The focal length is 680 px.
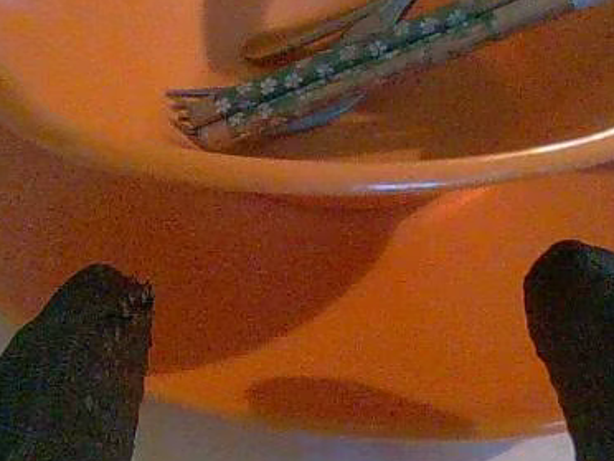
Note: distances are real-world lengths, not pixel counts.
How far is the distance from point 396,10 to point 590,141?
91 mm

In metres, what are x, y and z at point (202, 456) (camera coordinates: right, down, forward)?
(-0.020, 0.043, 0.125)

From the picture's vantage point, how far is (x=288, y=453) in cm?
12.5

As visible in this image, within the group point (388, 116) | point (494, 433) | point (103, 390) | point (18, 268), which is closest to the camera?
point (103, 390)

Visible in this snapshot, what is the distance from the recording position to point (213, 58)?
7.23 inches

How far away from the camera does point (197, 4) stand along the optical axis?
0.608 feet

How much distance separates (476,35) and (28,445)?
116mm

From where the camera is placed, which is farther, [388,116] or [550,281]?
[388,116]

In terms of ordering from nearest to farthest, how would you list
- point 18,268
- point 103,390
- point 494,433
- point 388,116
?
1. point 103,390
2. point 494,433
3. point 18,268
4. point 388,116

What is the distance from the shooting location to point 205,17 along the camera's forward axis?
0.186 metres

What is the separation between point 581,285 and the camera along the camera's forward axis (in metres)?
0.088

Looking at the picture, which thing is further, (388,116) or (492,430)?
(388,116)

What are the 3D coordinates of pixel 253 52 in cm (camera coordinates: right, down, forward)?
(-1.5, -5.0, 19.0)

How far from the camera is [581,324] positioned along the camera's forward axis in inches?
3.44

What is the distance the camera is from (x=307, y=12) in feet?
0.645

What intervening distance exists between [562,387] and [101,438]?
61 millimetres

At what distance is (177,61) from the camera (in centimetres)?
17.4

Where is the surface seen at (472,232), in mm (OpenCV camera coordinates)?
(38, 1, 153)

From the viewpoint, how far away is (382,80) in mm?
152

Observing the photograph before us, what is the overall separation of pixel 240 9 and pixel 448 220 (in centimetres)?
8.8

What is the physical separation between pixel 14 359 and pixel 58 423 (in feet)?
0.036

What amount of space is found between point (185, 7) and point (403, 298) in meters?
0.101

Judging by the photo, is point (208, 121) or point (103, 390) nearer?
point (103, 390)
